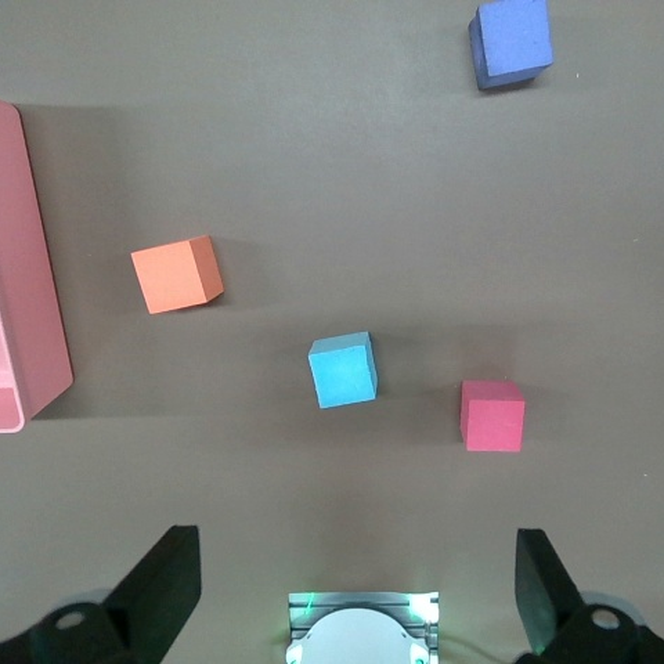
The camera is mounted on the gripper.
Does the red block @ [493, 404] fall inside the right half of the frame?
yes
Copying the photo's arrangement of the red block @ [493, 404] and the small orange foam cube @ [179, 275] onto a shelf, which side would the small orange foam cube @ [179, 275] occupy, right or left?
left
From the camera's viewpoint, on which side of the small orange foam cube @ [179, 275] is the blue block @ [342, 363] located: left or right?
right
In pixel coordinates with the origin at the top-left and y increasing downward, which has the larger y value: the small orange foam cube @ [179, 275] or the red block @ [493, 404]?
the red block
